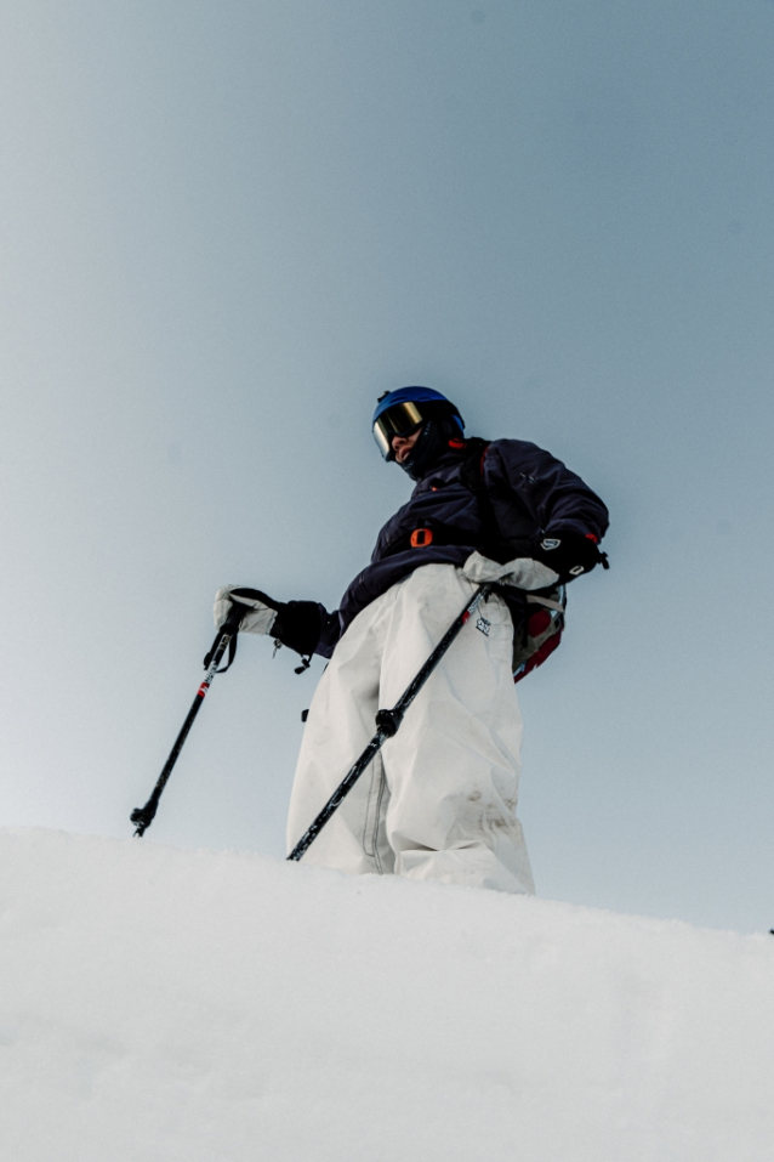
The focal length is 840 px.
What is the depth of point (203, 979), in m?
0.847
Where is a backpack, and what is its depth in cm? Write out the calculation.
Location: (542, 605)
Edge pixels: (470, 440), (545, 658)
Apparent size = sqrt((545 - 470)^2 + (658 - 440)^2) = 231 px
True size ≈ 60.5 cm
Depth = focal length * true size / apparent size = 840 * 60.5 / 231 = 220.0 cm
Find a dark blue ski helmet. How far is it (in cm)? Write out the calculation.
Location: (410, 415)
Edge pixels: (373, 425), (453, 403)
Apparent size = sqrt((453 - 373)^2 + (425 - 403)^2) = 83 px
True size ≈ 27.4 cm
Depth = focal length * true size / apparent size = 840 * 27.4 / 83 = 277.3 cm
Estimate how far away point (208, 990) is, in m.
0.836
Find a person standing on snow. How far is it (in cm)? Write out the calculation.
Location: (400, 628)
Edge pixels: (386, 872), (477, 438)
Apparent size = sqrt((477 - 386)^2 + (872 - 438)^2) = 443 px
True size ≈ 104.1 cm
Depth = focal length * true size / apparent size = 840 * 104.1 / 443 = 197.4 cm
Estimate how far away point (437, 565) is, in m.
2.083
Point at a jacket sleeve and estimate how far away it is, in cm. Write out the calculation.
Location: (546, 488)
Edge pixels: (489, 446), (604, 532)
Apparent size = sqrt((604 - 489)^2 + (532 - 446)^2) = 144 px
True size ≈ 36.6 cm
Depth = focal length * true size / apparent size = 840 * 36.6 / 144 = 213.5 cm
